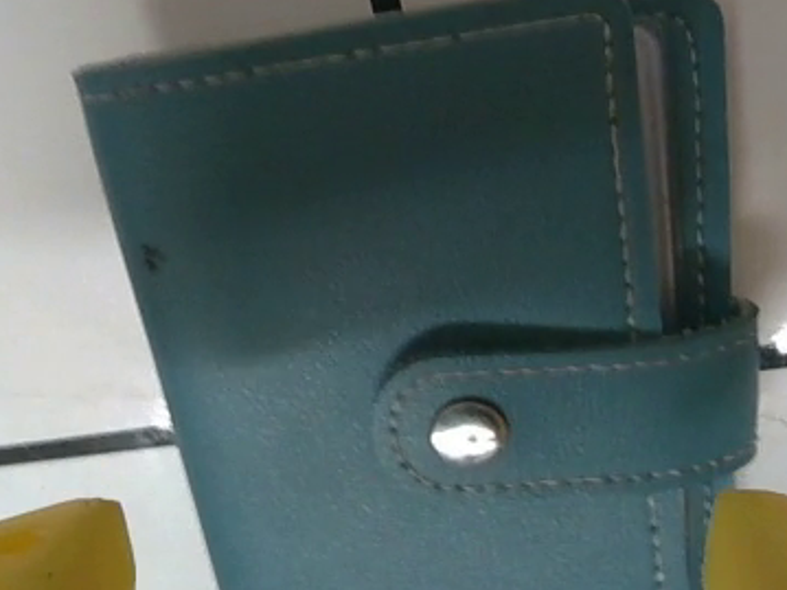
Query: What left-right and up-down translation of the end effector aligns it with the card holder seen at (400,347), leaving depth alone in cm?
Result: Left by 0.2 centimeters, up by 1.1 centimeters
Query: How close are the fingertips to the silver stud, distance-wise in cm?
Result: 1.8 centimeters
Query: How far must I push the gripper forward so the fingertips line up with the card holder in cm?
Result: 2.0 centimeters
